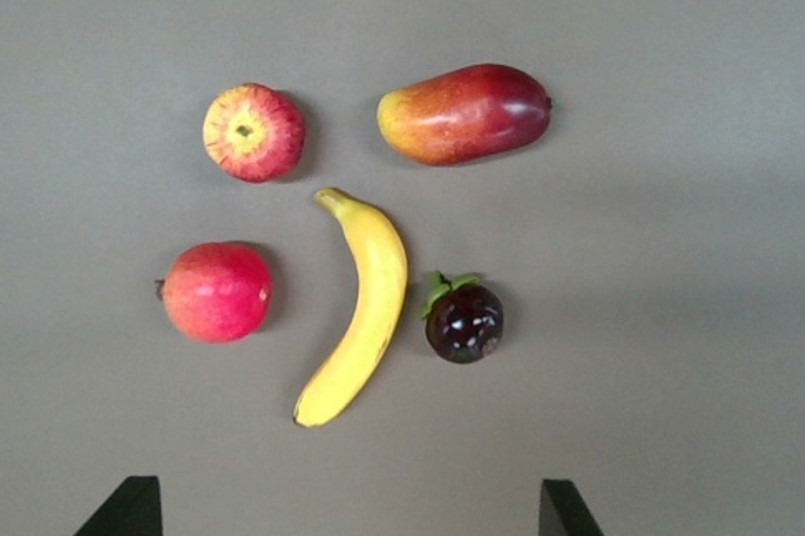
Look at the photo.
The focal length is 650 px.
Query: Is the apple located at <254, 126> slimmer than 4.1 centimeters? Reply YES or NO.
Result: NO
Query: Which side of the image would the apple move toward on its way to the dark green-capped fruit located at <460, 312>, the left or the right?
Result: right
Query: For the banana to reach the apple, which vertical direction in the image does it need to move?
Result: up
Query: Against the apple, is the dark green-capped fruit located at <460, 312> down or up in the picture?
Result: down
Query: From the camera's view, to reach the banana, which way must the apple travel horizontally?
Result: right
